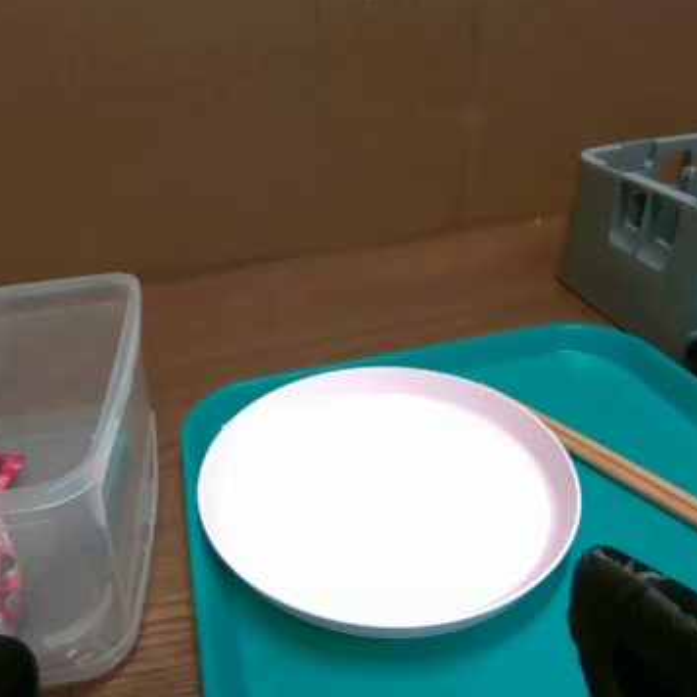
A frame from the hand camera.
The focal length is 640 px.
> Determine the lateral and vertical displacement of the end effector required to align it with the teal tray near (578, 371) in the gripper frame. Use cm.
The gripper should go 20.2 cm to the right and 12.6 cm down.
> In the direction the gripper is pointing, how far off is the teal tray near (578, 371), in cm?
Approx. 29.6 cm.
